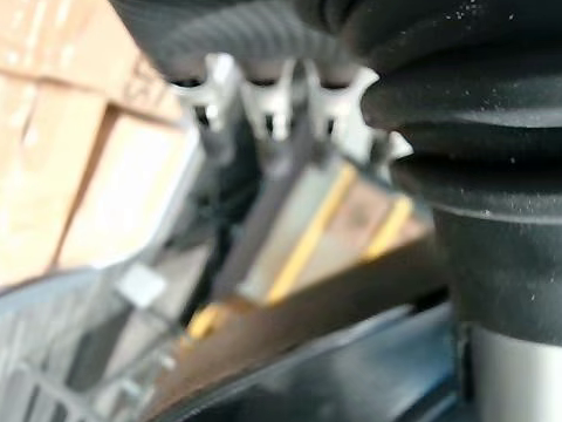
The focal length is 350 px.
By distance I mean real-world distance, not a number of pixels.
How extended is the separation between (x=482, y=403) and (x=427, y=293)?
3.2 cm

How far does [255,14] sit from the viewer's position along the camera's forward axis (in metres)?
0.086

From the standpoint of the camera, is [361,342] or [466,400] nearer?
[466,400]

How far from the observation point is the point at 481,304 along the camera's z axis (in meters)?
0.062

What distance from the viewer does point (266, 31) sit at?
0.300ft

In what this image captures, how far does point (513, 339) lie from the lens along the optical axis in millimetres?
61

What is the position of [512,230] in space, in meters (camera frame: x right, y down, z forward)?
(0.036, 0.003, 0.054)

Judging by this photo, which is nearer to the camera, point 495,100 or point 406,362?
point 495,100

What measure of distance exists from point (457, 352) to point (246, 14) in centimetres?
9.0

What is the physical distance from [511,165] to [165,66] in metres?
0.101

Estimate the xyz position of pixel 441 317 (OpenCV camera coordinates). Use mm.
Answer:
(66, 44, 141)

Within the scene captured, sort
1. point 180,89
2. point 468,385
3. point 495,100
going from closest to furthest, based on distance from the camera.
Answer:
1. point 495,100
2. point 468,385
3. point 180,89

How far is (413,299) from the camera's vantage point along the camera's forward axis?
0.317 feet

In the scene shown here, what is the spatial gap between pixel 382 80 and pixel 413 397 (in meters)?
0.154

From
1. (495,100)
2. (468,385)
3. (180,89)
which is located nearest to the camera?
(495,100)

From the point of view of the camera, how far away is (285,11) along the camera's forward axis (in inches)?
3.34

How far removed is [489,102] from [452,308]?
0.136ft

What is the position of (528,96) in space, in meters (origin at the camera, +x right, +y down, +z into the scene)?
(0.033, -0.015, 0.047)

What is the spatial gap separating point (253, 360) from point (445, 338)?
95mm

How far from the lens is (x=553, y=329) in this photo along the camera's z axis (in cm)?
5.7

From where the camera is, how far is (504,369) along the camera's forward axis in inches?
2.48

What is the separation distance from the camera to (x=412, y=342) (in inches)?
5.82
